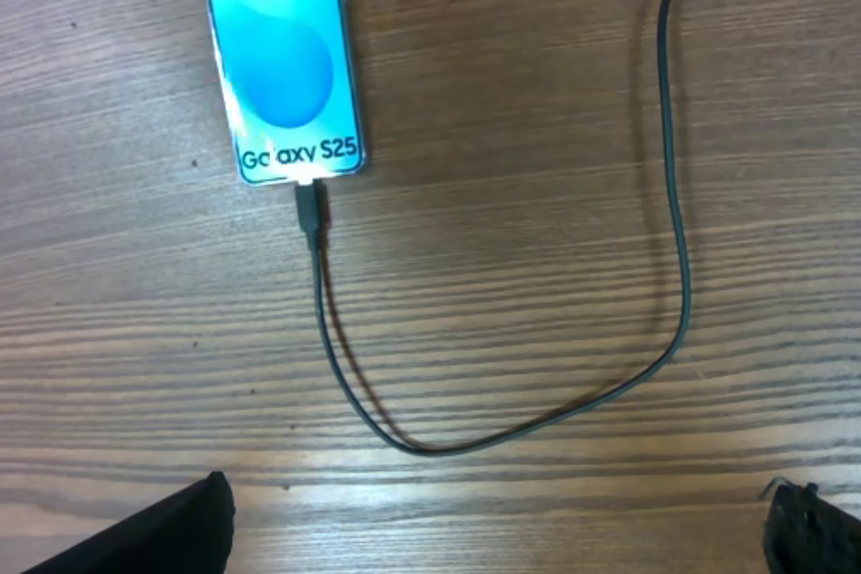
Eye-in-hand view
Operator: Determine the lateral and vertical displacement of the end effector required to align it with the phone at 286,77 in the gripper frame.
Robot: left by 0.108 m and up by 0.061 m
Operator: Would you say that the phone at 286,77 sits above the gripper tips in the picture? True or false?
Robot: true
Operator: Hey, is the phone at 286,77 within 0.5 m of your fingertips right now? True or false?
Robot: true
